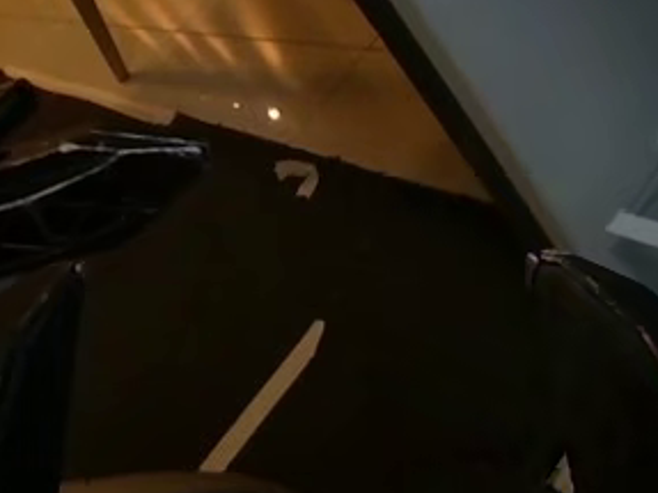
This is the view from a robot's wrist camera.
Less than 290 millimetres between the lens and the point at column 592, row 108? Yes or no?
no
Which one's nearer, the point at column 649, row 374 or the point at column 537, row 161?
the point at column 649, row 374
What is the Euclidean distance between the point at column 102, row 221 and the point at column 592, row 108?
277 millimetres
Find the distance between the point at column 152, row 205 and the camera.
209 millimetres
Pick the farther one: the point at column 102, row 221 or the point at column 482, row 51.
the point at column 482, row 51
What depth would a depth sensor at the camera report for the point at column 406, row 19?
368 millimetres
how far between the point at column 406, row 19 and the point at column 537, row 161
93 millimetres
